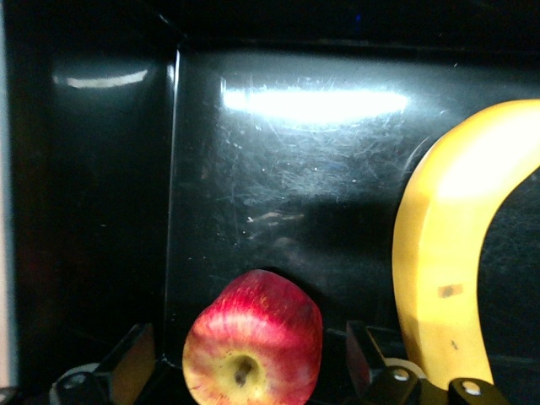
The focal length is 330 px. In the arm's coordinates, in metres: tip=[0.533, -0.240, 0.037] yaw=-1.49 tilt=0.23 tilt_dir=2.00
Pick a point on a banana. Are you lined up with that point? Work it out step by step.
Banana: at (456, 190)
Spot straight below the gripper: (252, 329)
Gap right in the picture ≈ 0.093 m
Gap up in the picture ≈ 0.070 m
Picture right, in the arm's axes = (cos(yaw), sin(yaw)) = (cos(-1.49), sin(-1.49)) = (0.081, -0.997)
Picture up, in the arm's axes = (-sin(yaw), cos(yaw)) = (0.997, 0.081)
Move = gap right × picture right + gap up × picture up = 0.093 × (0.081, -0.997) + 0.070 × (0.997, 0.081) = (0.077, -0.087) m
Goal = tip + move = (0.533, -0.240) + (0.077, -0.087) = (0.610, -0.327) m
Distance to move = √(0.077² + (-0.087)²) = 0.116 m
Lined up (within 0.02 m)? 0.116 ≥ 0.02, so no
